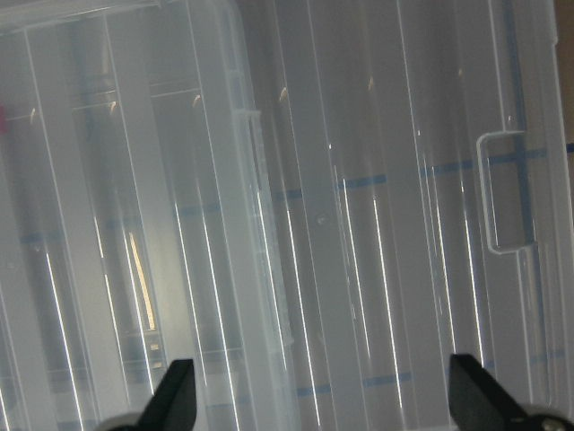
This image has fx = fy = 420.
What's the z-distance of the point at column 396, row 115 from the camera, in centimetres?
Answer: 47.4 centimetres
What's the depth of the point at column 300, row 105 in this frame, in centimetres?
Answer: 47.5 centimetres
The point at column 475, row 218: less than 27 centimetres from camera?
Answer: no
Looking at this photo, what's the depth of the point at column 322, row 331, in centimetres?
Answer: 49.8 centimetres
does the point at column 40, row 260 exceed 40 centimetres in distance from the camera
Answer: yes
